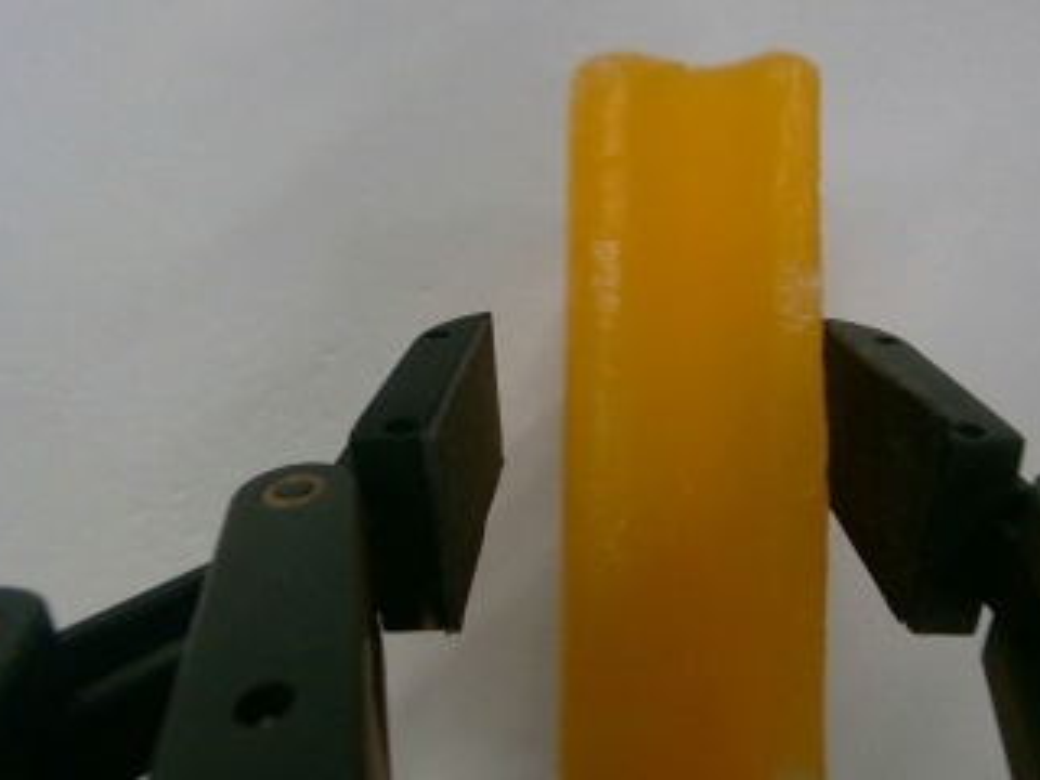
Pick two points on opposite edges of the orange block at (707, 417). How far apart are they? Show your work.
Real span: about 2.9 cm
Opposite edges: (567, 416), (827, 419)
Span in pixels = sqrt((827 - 567)^2 + (419 - 416)^2) = 260 px
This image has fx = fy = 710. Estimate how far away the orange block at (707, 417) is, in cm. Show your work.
Distance = focal length * real span / span in pixels = 710 * 2.9 / 260 = 7.9 cm
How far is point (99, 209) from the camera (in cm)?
14.9
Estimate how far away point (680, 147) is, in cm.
7.6
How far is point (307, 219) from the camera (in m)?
0.148
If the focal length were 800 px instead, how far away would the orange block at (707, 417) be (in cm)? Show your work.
Distance = focal length * real span / span in pixels = 800 * 2.9 / 260 = 8.9 cm
